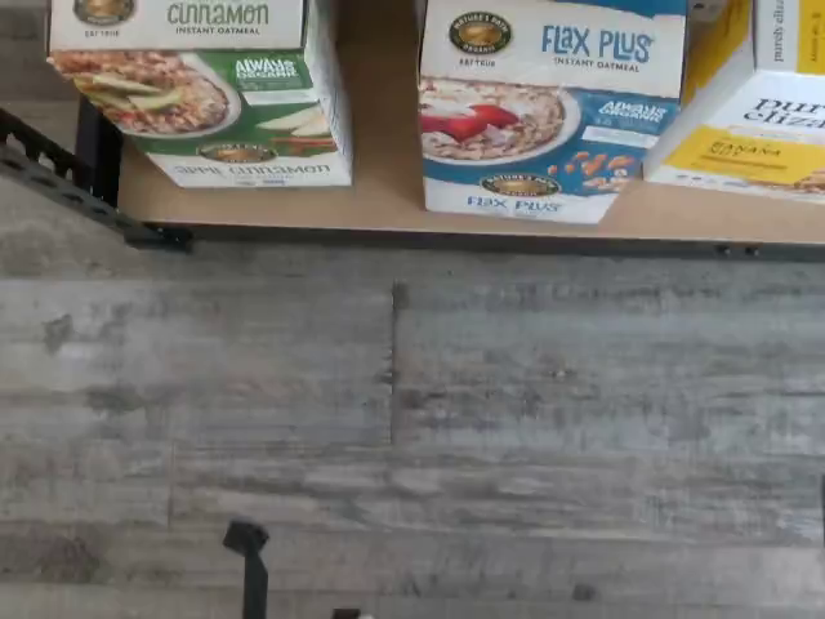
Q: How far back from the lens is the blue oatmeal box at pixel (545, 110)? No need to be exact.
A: That's 39 cm.
